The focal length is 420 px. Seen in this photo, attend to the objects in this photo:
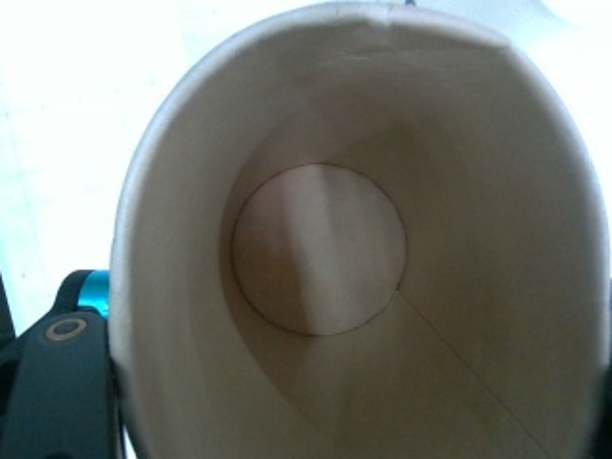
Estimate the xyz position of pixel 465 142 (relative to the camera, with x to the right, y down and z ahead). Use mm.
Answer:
(29, -16, 78)

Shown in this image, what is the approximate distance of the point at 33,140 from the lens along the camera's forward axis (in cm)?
25.4

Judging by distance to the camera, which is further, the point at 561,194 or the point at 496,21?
the point at 496,21

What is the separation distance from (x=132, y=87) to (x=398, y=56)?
0.779ft

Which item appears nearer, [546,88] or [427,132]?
[546,88]

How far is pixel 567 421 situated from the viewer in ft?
0.205

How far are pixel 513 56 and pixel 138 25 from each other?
0.260 m

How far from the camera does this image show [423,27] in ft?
0.188

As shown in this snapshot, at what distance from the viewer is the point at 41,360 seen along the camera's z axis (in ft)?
0.184

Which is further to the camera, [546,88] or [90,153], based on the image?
[90,153]

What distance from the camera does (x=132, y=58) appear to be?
0.838ft

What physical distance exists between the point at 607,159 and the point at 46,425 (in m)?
0.335

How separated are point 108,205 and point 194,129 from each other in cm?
22.4

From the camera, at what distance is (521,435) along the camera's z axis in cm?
6.9

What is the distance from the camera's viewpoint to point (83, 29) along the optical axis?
0.828ft

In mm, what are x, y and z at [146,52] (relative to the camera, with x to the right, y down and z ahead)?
(-101, -112, 256)

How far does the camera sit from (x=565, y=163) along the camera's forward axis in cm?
6.3
